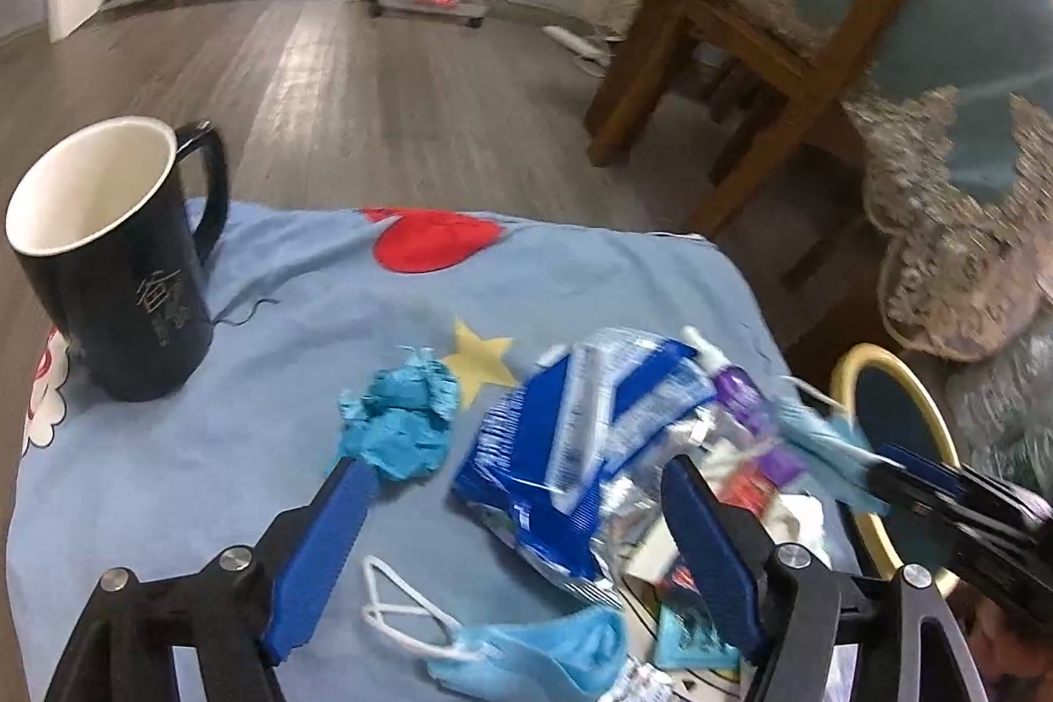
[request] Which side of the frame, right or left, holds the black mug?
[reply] left
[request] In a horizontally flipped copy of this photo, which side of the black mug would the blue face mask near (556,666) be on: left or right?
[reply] left
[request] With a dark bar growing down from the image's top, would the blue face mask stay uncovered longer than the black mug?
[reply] yes
